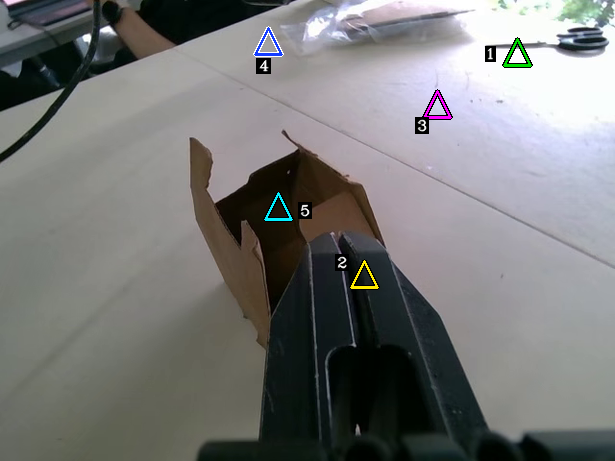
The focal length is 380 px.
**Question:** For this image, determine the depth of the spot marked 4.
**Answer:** ~56.1 cm.

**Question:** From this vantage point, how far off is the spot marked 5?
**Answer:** ~21.8 cm.

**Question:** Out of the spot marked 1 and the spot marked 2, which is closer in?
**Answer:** The spot marked 2.

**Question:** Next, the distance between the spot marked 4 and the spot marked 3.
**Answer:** ~32.0 cm.

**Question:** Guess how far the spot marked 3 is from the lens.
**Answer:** ~35.7 cm.

